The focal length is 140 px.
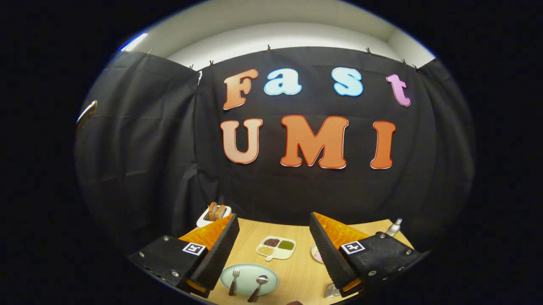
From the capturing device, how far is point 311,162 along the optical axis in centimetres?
72.5

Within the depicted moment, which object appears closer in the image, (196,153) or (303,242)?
(303,242)

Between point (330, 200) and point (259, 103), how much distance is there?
76.2 cm

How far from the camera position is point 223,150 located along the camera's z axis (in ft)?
2.902

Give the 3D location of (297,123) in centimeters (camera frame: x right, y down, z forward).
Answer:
(11.4, -20.4, 70.4)

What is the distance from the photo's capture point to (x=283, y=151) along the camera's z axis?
75.8cm

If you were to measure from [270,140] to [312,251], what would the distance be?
2.210 feet

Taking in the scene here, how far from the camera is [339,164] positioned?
68.1 cm

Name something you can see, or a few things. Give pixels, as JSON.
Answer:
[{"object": "wire holder", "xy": [332, 291]}]

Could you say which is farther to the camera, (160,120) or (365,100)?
(160,120)

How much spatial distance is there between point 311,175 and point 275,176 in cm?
20.9

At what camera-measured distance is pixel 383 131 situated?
572 mm

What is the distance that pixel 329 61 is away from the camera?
1.868 feet

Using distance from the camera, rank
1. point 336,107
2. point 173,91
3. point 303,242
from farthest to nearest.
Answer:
1. point 173,91
2. point 336,107
3. point 303,242

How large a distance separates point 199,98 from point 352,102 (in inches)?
40.52

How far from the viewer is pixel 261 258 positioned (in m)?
0.431

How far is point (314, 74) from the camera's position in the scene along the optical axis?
2.026ft

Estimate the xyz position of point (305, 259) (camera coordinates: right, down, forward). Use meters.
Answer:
(0.124, 0.480, 0.417)
